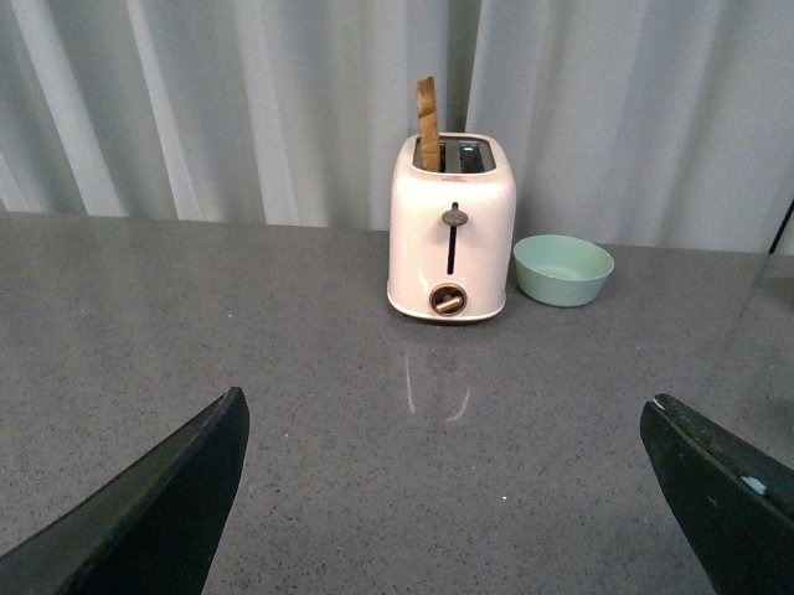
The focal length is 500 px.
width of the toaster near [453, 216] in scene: 5 inches
